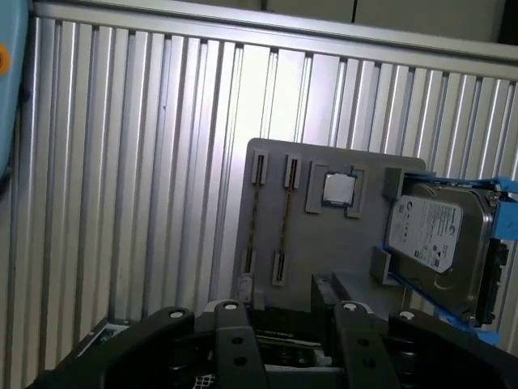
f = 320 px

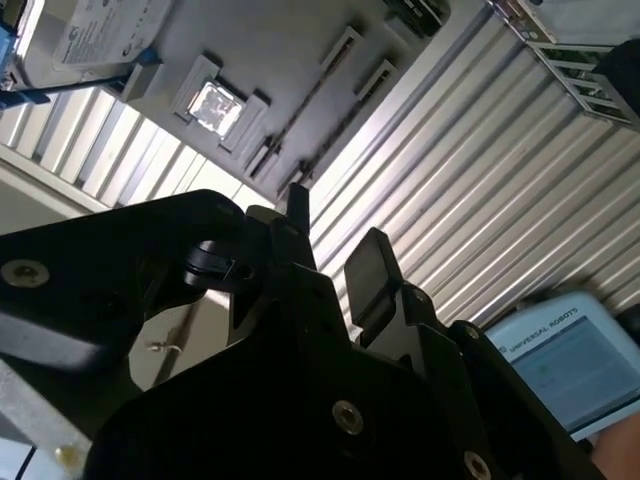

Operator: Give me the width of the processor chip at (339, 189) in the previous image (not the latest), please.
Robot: About 0.032 m, judging by the image.
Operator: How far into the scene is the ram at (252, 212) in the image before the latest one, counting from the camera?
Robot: Close to 0.362 m.
